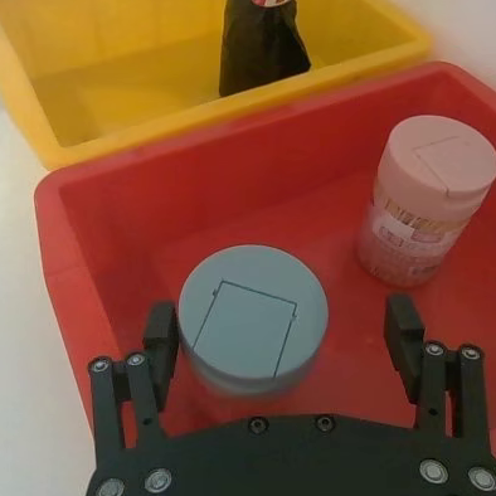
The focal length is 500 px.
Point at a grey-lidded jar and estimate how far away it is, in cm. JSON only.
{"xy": [252, 319], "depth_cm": 16.6}
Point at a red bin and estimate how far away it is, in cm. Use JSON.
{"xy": [95, 231], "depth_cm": 23.5}
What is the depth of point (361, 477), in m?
0.10
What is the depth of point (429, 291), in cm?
26.2
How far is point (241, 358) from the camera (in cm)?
15.9
